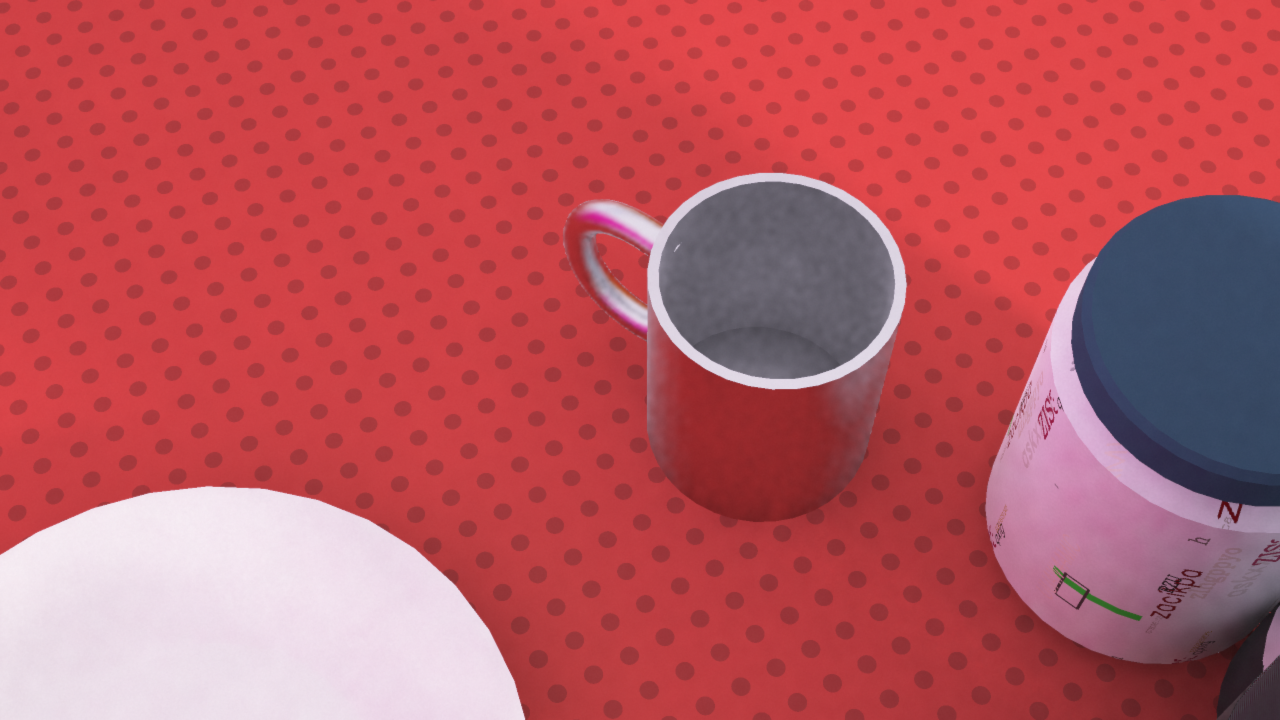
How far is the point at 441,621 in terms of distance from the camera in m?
0.46

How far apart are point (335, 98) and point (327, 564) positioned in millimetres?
186

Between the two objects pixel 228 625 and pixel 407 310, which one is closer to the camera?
pixel 228 625

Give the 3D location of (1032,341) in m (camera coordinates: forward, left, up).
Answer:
(0.524, -0.126, 0.006)

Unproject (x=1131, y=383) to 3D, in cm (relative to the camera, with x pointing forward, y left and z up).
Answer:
(38.3, -11.5, -0.6)

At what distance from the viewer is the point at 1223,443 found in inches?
14.74

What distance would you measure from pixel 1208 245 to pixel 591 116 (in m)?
0.24

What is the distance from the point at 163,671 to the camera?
464 millimetres

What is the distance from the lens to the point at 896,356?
0.52 m

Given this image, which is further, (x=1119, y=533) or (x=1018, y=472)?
(x=1018, y=472)

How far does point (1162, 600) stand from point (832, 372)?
0.10 metres

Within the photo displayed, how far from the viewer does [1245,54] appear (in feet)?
1.92

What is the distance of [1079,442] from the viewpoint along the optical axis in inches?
15.71

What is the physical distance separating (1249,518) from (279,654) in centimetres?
26.4

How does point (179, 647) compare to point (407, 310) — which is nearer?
point (179, 647)

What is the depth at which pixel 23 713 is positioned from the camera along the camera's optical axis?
45.5 centimetres

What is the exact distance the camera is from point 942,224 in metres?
0.55
